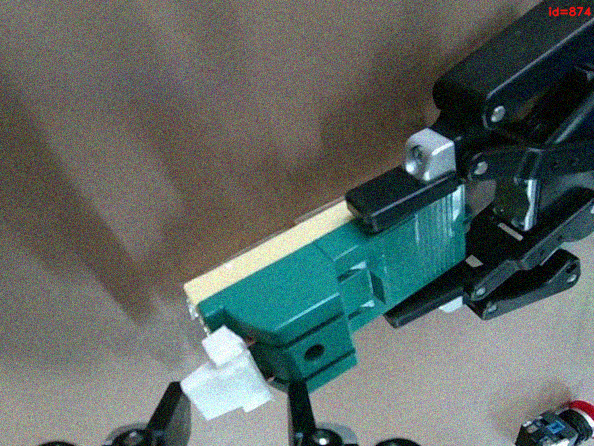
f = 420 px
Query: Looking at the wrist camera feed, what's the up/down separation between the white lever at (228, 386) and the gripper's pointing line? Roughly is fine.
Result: 17 mm up
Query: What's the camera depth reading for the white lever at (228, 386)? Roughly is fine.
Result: Approximately 146 mm
